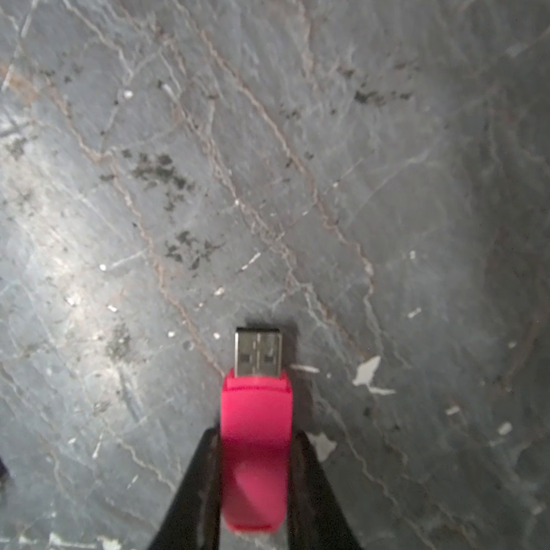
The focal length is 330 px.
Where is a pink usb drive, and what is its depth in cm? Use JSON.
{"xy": [257, 388], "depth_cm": 8.6}
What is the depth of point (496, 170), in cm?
8.4
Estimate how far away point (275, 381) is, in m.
0.087
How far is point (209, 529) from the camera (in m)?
0.075
